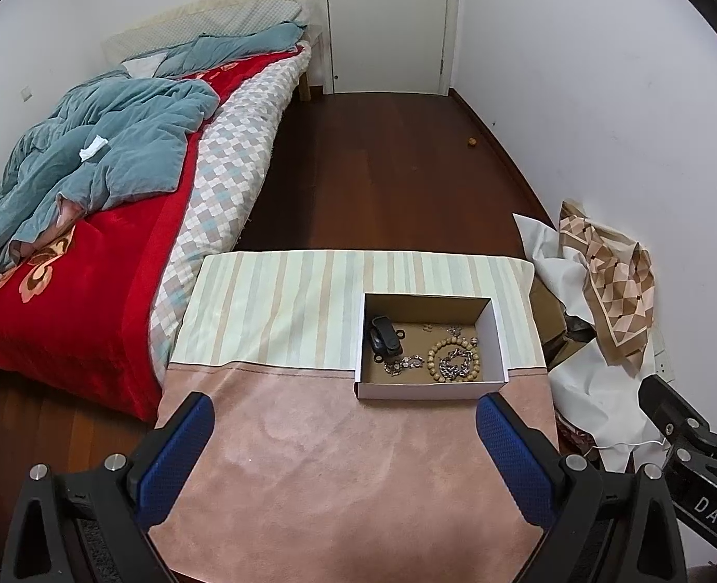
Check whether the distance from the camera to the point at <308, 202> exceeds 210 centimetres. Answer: no
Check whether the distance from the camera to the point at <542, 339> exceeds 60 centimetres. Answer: yes
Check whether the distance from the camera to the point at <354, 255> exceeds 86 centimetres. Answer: no
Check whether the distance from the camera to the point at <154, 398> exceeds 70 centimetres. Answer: no
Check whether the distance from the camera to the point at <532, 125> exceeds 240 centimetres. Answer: no
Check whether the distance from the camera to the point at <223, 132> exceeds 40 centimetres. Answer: yes
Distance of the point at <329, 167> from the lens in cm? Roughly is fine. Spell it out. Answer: one hundred forty-three centimetres
